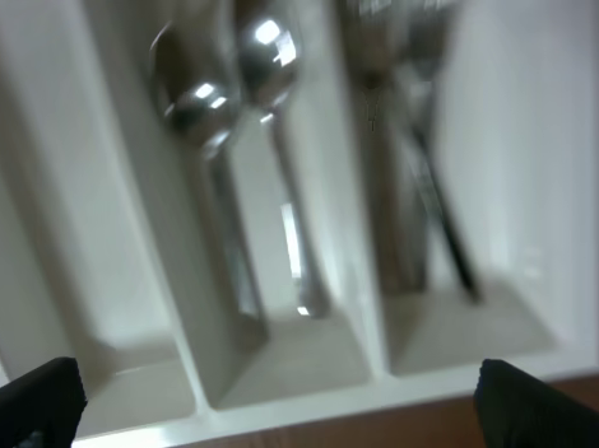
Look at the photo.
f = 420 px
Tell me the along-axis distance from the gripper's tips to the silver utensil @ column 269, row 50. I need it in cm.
17.4 centimeters
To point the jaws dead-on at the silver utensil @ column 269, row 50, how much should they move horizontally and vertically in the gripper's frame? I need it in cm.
left by 0.4 centimeters and up by 6.6 centimeters
